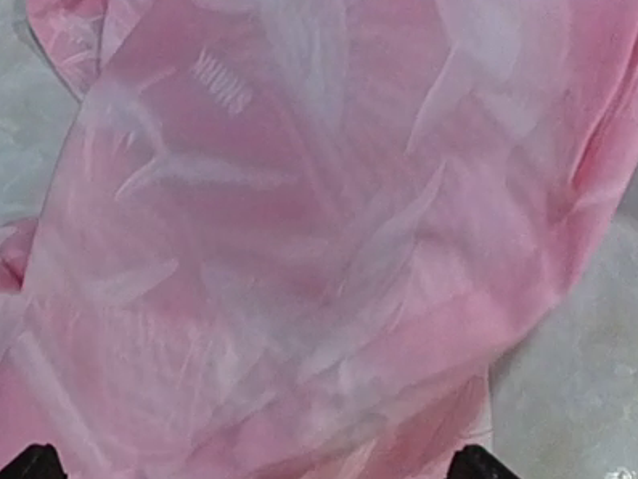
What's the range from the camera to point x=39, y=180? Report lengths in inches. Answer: 8.7
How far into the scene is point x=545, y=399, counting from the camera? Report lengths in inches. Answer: 8.6
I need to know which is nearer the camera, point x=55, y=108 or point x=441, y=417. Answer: point x=441, y=417
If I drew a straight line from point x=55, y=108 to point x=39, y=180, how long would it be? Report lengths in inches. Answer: 1.8
